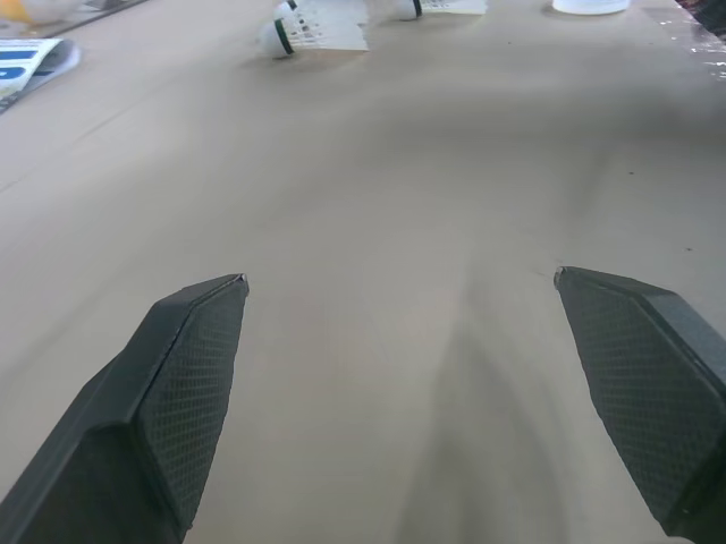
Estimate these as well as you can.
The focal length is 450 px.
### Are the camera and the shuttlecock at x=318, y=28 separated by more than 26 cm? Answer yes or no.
yes

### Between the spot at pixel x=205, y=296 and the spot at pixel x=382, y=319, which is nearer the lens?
the spot at pixel x=205, y=296

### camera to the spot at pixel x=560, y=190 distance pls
18.5 cm

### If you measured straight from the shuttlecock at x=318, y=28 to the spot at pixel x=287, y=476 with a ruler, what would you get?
33.1 cm

